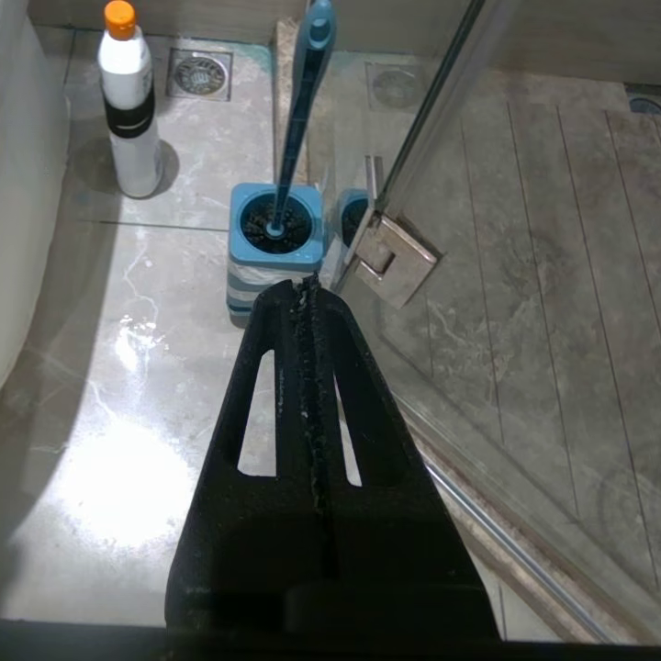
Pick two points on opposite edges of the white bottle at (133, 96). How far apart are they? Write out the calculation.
Real span ≈ 5.9 cm
Endpoints: (104, 101), (154, 94)
Apparent span = sqrt((154 - 104)^2 + (101 - 94)^2) = 50 px
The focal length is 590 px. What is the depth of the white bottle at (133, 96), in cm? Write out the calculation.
Depth = focal length * real span / apparent span = 590 * 5.9 / 50 = 69.6 cm
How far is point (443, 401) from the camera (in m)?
0.651
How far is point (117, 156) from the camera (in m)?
0.763
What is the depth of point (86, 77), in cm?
89.9
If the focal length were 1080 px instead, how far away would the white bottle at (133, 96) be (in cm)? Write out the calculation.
Depth = focal length * real span / apparent span = 1080 * 5.9 / 50 = 127.4 cm
